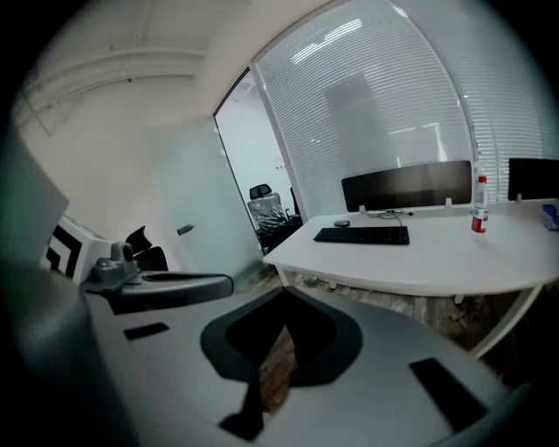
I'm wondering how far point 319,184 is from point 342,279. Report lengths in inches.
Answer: 29.8 inches.
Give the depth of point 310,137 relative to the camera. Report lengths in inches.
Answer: 33.9 inches.
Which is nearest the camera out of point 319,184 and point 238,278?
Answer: Point 319,184.
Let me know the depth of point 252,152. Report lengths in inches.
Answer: 80.0 inches.
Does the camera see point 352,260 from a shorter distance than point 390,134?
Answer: Yes.
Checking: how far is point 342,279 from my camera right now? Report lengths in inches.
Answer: 16.0 inches.
